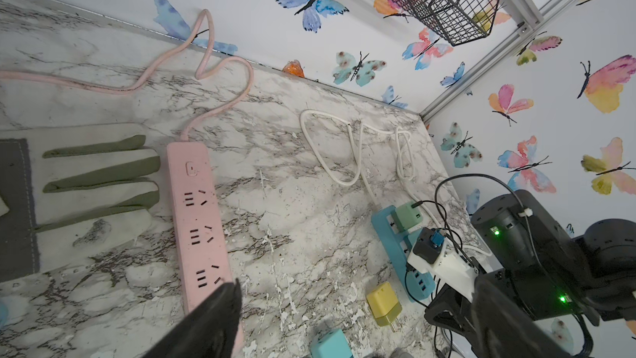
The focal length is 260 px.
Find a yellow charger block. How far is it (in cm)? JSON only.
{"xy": [383, 300], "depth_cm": 39.1}
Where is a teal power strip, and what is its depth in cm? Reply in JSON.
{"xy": [421, 284], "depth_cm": 45.3}
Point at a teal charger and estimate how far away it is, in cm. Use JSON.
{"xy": [331, 354], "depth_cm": 30.8}
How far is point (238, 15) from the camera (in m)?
0.46
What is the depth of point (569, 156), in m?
0.64
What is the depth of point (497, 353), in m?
0.08
